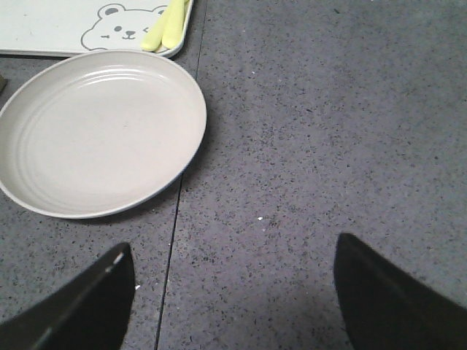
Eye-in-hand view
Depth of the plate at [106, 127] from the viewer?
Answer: 359 millimetres
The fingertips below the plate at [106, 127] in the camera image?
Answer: Yes
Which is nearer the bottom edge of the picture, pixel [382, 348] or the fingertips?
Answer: Pixel [382, 348]
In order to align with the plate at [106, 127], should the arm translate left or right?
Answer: Left
